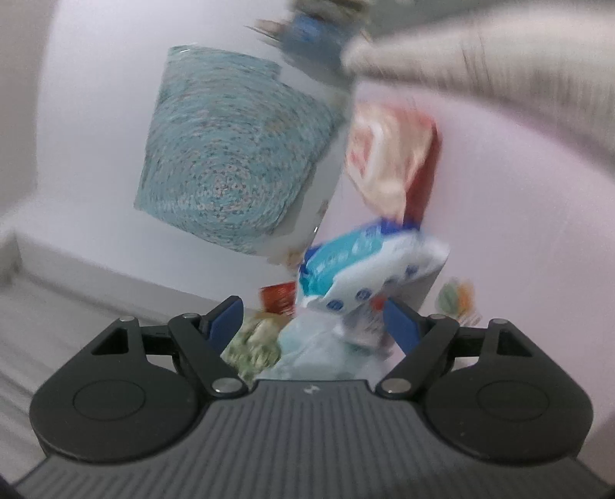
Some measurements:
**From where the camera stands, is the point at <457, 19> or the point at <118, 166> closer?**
the point at <457, 19>

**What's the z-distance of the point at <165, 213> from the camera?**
194 centimeters

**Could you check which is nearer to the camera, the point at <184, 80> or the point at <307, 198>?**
the point at <184, 80>

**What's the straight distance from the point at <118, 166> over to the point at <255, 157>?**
103 centimeters

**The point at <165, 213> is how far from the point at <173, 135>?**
59 centimeters

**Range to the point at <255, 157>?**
180 centimeters

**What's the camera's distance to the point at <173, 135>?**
167 centimeters

